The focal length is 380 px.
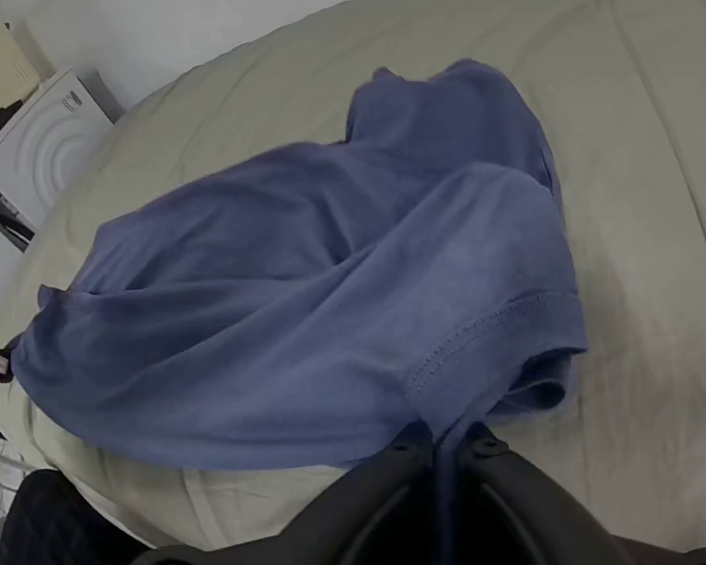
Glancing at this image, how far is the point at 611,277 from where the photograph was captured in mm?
175

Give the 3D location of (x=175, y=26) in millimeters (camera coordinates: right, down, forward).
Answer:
(-695, -875, 1074)

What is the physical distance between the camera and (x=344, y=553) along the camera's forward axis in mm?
58

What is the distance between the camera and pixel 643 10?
28.8cm

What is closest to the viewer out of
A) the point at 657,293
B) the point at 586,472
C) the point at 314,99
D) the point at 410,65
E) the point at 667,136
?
the point at 586,472

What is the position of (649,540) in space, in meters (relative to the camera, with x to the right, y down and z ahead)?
(0.120, 0.119, 0.103)

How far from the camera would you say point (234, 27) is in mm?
1056

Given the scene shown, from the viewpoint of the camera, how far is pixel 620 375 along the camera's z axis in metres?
0.149

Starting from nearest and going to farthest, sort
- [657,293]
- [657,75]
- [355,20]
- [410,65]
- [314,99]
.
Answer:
[657,293] < [657,75] < [410,65] < [314,99] < [355,20]

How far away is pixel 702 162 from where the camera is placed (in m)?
0.173

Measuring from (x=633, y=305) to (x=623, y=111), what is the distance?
18.0 centimetres

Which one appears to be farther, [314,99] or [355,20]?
[355,20]

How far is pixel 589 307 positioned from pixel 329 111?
351 millimetres

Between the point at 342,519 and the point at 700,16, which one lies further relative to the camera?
the point at 700,16

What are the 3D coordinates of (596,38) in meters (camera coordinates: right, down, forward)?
(0.248, -0.269, 0.289)

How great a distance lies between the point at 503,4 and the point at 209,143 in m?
0.486

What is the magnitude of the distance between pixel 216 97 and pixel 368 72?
39.5 centimetres

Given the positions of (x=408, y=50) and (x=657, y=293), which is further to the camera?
(x=408, y=50)

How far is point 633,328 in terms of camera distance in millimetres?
156

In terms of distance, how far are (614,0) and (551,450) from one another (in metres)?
0.556

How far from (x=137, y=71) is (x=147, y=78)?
59 millimetres

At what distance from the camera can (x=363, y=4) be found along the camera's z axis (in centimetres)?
72.4

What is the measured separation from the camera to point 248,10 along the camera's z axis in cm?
99.8
